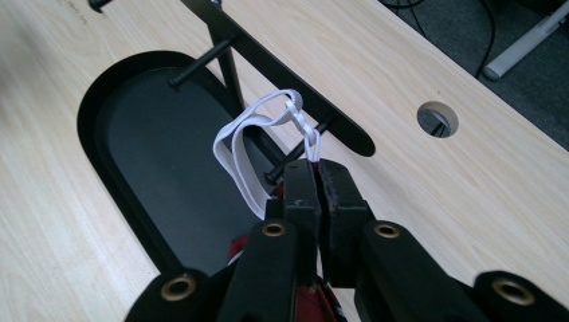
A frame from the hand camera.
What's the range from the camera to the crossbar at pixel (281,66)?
13.4 cm.
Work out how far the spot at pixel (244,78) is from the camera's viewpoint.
35.9 cm.
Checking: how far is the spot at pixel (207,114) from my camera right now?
33.7 cm.
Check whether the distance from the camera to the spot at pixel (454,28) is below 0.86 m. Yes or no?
No.
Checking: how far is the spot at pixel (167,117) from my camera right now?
33.5 cm.
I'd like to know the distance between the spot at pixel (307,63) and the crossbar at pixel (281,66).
25.1 cm.
